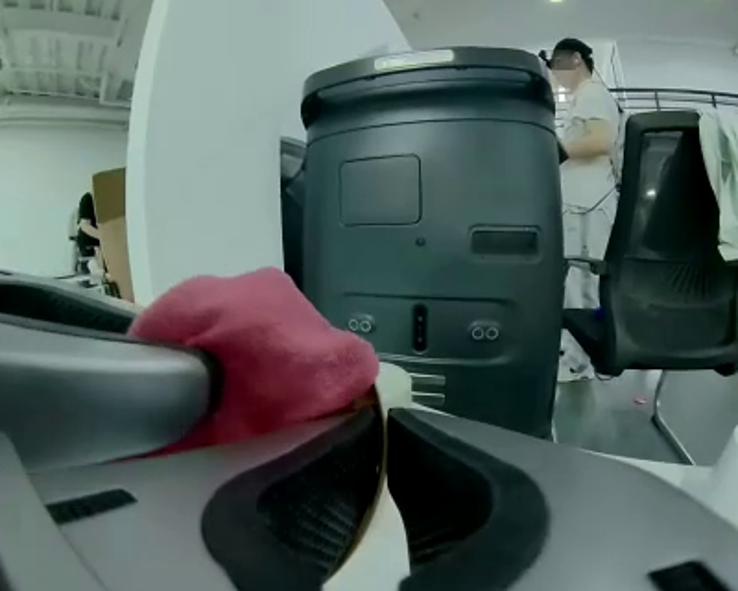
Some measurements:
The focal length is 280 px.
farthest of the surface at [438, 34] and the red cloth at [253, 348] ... surface at [438, 34]
